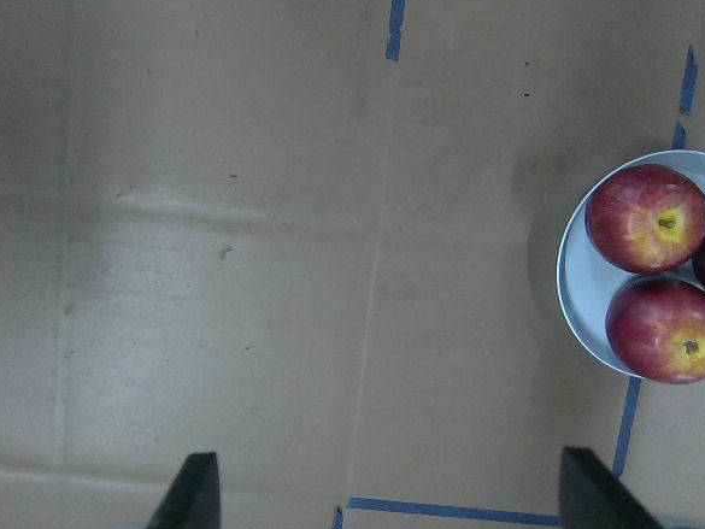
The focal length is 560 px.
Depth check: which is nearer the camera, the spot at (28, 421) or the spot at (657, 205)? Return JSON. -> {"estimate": "spot at (657, 205)"}
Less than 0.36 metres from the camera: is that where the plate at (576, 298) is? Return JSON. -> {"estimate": false}
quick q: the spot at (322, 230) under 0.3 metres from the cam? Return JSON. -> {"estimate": false}
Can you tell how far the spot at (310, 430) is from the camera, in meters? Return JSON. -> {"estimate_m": 0.479}
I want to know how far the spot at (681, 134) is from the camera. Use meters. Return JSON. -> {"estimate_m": 0.446}
